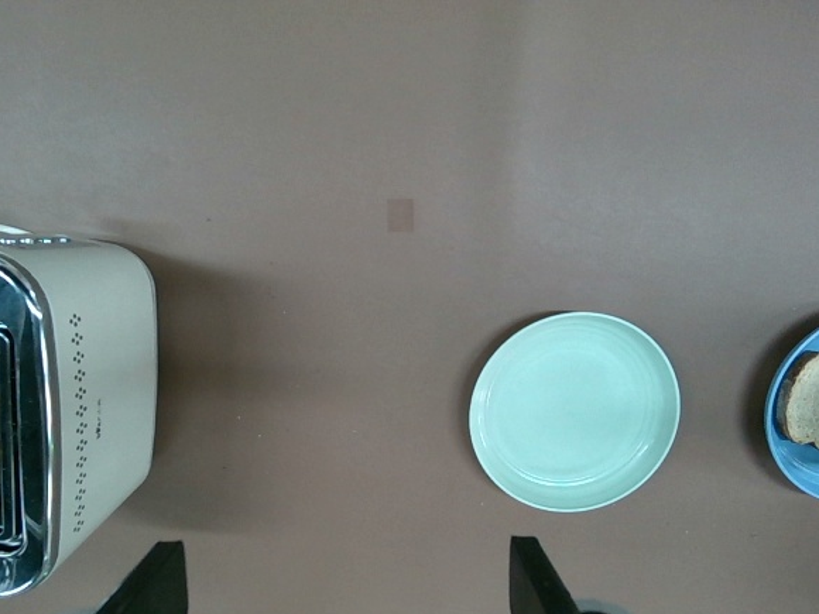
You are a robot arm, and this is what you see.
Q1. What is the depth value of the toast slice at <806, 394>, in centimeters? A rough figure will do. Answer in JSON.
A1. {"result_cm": 51}

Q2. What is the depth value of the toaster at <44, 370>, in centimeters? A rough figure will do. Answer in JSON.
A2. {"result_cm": 35}

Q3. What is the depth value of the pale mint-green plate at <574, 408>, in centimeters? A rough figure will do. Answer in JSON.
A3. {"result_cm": 53}

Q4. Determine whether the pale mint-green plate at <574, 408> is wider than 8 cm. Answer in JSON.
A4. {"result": true}

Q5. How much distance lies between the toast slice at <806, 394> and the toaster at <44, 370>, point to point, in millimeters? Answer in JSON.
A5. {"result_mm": 642}

